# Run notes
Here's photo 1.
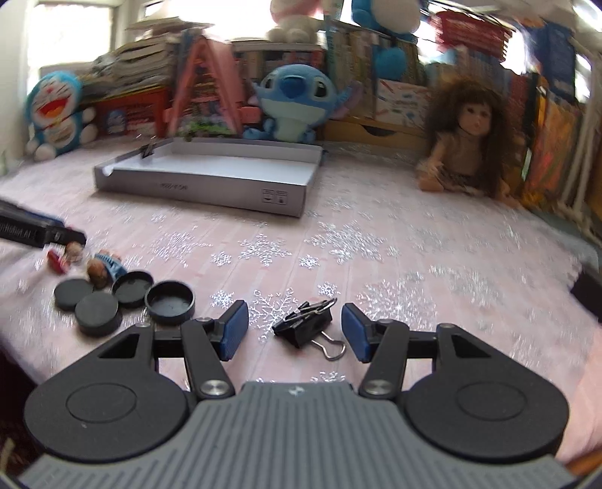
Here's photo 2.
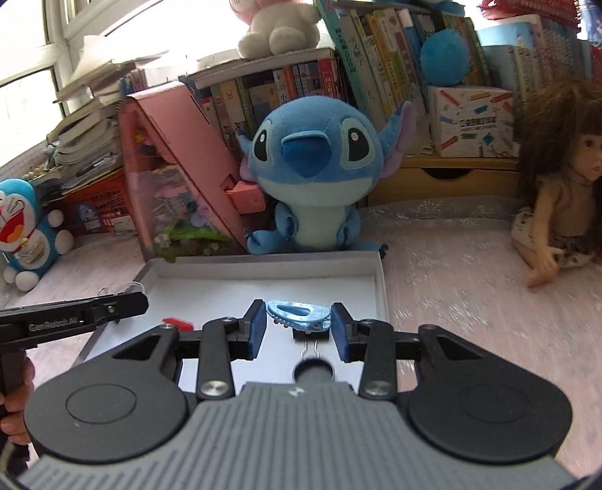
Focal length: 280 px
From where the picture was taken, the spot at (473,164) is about 31.8cm away.
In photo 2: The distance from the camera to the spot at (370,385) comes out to 5.8cm.
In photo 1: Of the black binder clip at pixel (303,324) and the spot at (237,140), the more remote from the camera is the spot at (237,140).
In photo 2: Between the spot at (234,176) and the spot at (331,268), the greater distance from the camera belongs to the spot at (234,176).
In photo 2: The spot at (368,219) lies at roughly 36.7cm from the camera.
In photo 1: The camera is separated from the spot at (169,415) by 4.4cm.
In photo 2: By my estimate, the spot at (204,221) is 33.8cm from the camera.
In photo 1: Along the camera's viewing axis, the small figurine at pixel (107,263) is 17.8cm out.
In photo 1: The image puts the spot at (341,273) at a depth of 22.1cm.
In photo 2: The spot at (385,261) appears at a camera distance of 31.6cm.
